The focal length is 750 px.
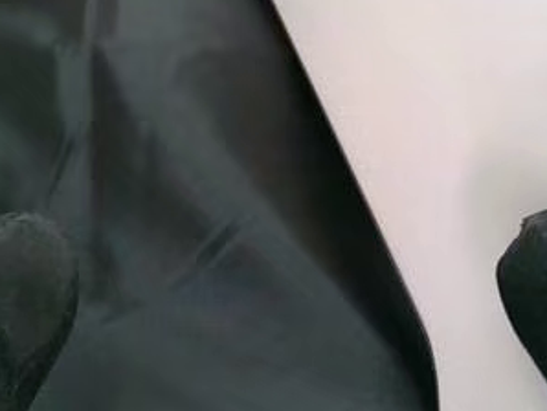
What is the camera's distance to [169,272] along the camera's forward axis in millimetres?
189

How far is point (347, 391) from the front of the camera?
0.164 m

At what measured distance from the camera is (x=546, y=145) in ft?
0.355

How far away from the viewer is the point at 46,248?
3.54 inches

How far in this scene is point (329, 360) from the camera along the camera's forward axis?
170 millimetres

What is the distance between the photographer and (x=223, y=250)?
192mm

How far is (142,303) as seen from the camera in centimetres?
18.2
